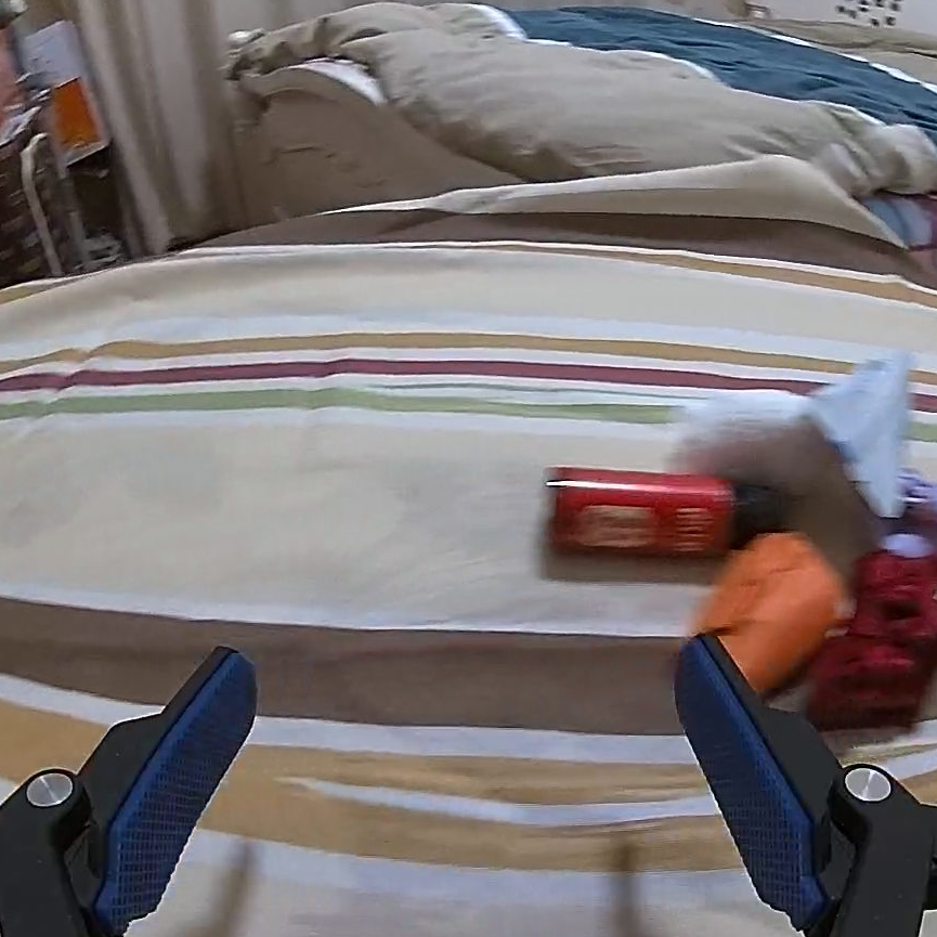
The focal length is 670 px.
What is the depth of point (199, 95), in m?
1.52
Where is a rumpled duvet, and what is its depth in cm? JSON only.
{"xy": [671, 88], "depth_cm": 47.0}
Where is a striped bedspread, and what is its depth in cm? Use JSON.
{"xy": [128, 510], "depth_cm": 20.8}
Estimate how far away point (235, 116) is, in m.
1.49
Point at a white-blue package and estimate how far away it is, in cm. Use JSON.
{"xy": [855, 419], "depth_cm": 17.6}
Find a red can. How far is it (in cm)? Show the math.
Pixel: (633, 516)
Opposite edges: (662, 554), (666, 474)
Apparent size = sqrt((666 - 662)**2 + (554 - 474)**2) = 80 px
Physical size ~ 2.2 cm
Distance = focal length * physical size / apparent size = 670 * 2.2 / 80 = 18.4 cm
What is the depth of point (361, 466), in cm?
22.0
